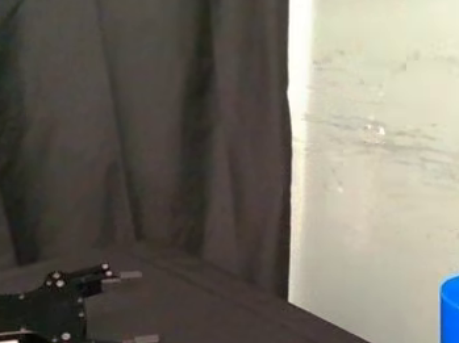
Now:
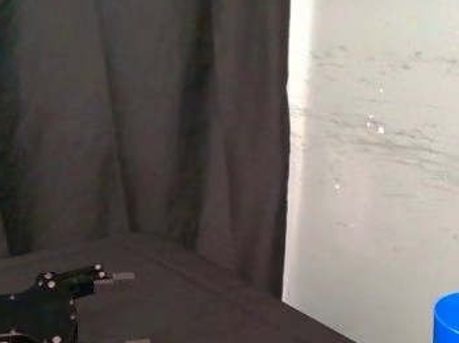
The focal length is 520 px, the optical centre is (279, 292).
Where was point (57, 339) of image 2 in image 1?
[66, 336]
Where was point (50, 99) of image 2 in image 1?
[55, 109]
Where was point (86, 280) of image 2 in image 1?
[93, 279]
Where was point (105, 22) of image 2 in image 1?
[108, 33]
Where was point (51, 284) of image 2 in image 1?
[60, 283]
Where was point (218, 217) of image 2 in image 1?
[223, 223]
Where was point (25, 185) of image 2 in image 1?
[32, 195]
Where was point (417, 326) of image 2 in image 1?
[424, 326]
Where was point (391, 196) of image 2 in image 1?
[394, 196]
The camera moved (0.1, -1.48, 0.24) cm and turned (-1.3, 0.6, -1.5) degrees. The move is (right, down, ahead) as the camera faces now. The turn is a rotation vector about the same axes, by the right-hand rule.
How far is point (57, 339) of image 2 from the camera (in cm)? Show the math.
Match in image 1: (66, 336)
Lens distortion: small
Corrected for the turn = (66, 336) rotated by (1.3, -0.6, 1.5) degrees = (59, 319)
Disparity in y = 319 - 339 = -20 px
Pixels from centre = 319 - 292 = 27 px
Depth = (focal length · move down - pixels from centre · move ahead) / disparity = (520 · (-1.48) - 27 · 0.24) / (-20) = (-769.6 - 6.48) / (-20) = -776.08 / (-20) = 38.8 cm
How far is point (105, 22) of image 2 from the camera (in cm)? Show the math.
Match in image 1: (108, 33)
Lens distortion: small
Corrected for the turn = (108, 33) rotated by (1.3, -0.6, 1.5) degrees = (107, 13)
Disparity in y = 13 - 22 = -9 px, too small to triangulate
Estimated depth ≈ 74.7 cm
